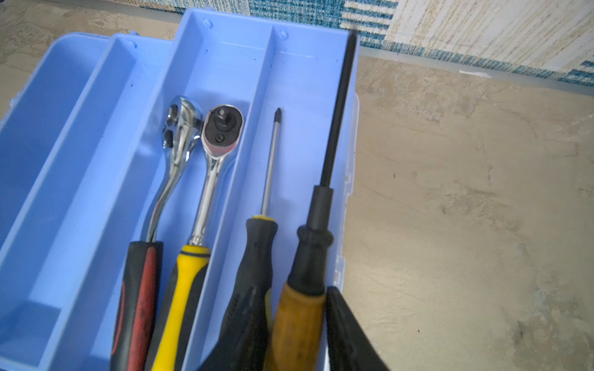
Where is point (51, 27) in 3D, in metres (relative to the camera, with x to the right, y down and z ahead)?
(-0.375, -0.226, 0.324)

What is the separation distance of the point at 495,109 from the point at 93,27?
58.9 centimetres

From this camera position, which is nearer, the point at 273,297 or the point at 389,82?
the point at 273,297

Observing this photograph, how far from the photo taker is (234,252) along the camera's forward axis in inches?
4.78

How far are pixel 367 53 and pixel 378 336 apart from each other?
0.34 meters

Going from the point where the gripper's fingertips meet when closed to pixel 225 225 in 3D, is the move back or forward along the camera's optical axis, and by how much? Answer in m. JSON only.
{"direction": "forward", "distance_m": 0.022}

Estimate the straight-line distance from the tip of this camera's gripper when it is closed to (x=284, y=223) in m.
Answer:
0.04

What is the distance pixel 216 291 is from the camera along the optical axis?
0.11m

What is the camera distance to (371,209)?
0.24 metres

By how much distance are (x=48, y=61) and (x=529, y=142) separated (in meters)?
0.55

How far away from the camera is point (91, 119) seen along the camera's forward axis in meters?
0.17

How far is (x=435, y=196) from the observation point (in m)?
0.24

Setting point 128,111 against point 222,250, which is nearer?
point 222,250

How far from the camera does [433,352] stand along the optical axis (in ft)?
0.66

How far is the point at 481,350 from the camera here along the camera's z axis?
0.20 metres

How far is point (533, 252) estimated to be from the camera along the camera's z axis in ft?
0.73

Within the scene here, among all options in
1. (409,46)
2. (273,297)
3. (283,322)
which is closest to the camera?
(283,322)

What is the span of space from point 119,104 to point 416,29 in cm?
37.2

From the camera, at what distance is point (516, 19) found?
25.6 centimetres

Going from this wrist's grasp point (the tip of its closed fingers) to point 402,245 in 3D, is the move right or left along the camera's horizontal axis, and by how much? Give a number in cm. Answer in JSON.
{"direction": "right", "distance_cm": 11.8}

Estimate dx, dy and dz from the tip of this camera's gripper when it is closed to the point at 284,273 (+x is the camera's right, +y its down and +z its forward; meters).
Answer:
(-0.004, -0.003, 0.023)

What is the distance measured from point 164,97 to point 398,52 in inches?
13.41

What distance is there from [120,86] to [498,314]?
41.8cm

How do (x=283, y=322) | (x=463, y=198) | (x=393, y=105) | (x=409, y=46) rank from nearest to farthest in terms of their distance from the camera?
(x=283, y=322) → (x=463, y=198) → (x=393, y=105) → (x=409, y=46)

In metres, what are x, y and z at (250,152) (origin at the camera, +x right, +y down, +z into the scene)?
(-0.028, -0.018, 0.136)

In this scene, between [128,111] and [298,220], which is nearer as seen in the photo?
[298,220]

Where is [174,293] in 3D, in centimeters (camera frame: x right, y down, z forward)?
(-5.9, 5.1, 10.4)
